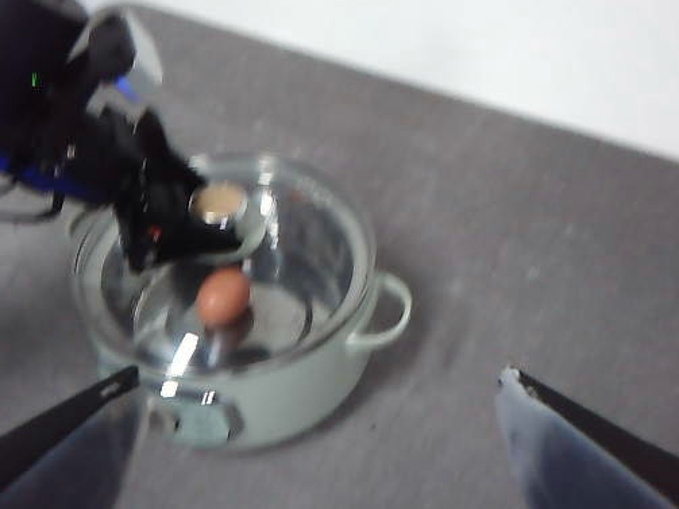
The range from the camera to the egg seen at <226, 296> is 20.9 inches.
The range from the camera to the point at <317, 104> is 34.0 inches.
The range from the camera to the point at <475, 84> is 34.0 inches.
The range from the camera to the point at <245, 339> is 21.8 inches.
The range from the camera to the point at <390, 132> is 32.3 inches.
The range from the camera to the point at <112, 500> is 4.4 inches.
